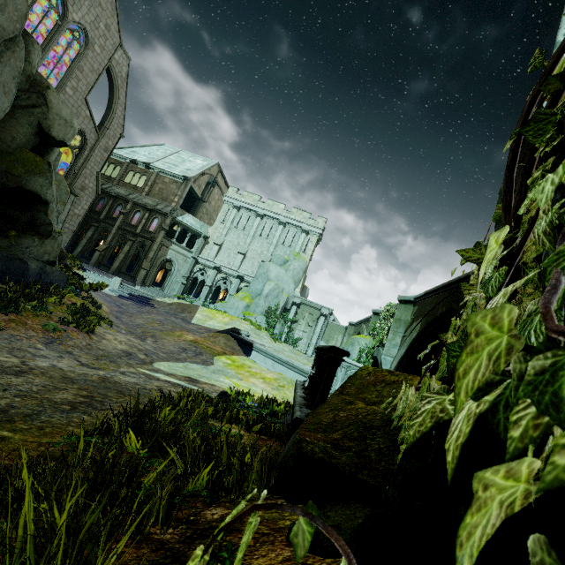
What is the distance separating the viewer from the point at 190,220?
35.7 m

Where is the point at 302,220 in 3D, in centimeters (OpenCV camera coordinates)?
(257, -806, 3656)

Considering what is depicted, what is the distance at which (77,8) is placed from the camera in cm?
2186

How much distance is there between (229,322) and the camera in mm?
26766

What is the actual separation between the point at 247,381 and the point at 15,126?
37.1 ft

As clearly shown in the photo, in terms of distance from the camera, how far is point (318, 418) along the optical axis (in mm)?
2770

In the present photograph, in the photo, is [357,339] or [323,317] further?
[323,317]

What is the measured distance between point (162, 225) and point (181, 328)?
19340 mm

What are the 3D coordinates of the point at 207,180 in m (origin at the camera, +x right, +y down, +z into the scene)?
(-10.63, -14.53, 40.25)

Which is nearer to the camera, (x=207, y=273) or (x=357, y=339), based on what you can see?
(x=357, y=339)

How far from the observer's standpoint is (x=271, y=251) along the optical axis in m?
35.8

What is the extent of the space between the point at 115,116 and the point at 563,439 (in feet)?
120

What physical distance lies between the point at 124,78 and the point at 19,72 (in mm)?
25212

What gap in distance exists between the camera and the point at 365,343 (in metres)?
17.0

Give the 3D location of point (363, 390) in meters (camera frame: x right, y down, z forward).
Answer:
(1.03, 1.38, 3.62)

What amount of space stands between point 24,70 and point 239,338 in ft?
45.0

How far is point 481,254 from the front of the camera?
1874 mm

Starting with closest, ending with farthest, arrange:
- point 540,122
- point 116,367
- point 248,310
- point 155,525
point 155,525, point 540,122, point 116,367, point 248,310

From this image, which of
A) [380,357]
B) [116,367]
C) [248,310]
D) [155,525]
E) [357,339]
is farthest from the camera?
[248,310]

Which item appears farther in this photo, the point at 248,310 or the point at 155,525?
the point at 248,310

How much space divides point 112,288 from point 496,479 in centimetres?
2621

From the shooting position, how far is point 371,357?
16.5m

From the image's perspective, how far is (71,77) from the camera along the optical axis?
23078mm
